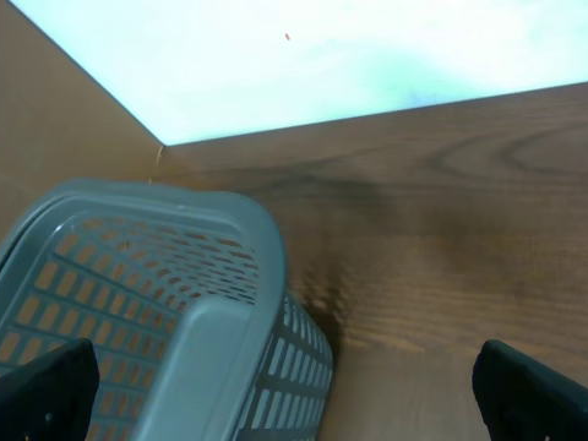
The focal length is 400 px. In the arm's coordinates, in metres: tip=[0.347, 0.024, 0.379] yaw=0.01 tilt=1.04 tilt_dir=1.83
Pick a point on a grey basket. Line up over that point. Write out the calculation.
Grey basket: pixel (136, 267)
Going straight down, the gripper lands at: (426, 433)
Gap right in the image ≈ -0.286 m
Gap up in the image ≈ 0.170 m
Image right, in the arm's axes = (cos(yaw), sin(yaw)) = (cos(0.01), sin(0.01)) = (1.000, 0.010)
Image up, in the arm's axes = (-sin(yaw), cos(yaw)) = (-0.010, 1.000)
Move = gap right · image right + gap up · image up = -0.286 · (1.000, 0.010) + 0.170 · (-0.010, 1.000) = (-0.288, 0.167) m
New position = tip + move = (0.347, 0.024) + (-0.288, 0.167) = (0.059, 0.191) m
Distance to move = √((-0.288)² + 0.167²) = 0.333 m
Lined up to begin with (within 0.02 m)? 0.333 ≥ 0.02, so no
